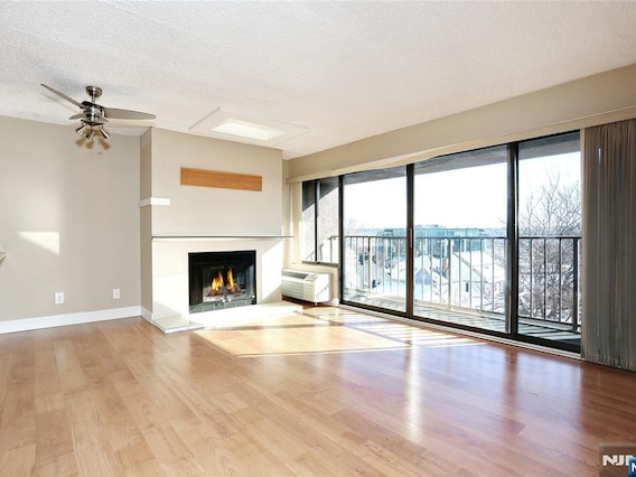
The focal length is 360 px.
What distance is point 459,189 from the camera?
427cm

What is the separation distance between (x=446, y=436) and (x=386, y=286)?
337cm

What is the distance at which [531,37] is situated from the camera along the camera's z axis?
8.21 feet

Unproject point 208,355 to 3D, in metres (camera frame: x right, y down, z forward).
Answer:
(-1.02, 1.10, 3.37)

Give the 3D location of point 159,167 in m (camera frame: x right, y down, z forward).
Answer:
(-2.00, -0.90, 4.52)

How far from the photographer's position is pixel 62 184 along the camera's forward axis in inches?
173

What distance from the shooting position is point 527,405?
7.91 feet

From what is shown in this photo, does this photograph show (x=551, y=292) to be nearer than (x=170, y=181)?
Yes

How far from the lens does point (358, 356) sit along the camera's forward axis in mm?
3360

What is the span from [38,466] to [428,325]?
382cm

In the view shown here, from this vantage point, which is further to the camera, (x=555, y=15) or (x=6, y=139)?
(x=6, y=139)

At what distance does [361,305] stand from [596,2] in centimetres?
416

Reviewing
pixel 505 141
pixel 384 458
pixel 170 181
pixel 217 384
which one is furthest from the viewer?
pixel 170 181

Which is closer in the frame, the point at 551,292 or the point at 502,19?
the point at 502,19

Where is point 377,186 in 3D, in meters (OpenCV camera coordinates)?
(0.86, -0.75, 5.21)

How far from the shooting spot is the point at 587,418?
7.37 feet

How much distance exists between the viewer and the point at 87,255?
4567 mm

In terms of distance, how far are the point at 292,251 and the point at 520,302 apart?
148 inches

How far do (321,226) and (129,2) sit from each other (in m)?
4.35

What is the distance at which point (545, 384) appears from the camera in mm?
2741

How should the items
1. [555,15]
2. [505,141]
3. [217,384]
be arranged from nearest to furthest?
[555,15]
[217,384]
[505,141]

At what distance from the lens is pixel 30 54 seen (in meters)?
2.63

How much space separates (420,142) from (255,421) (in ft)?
11.7
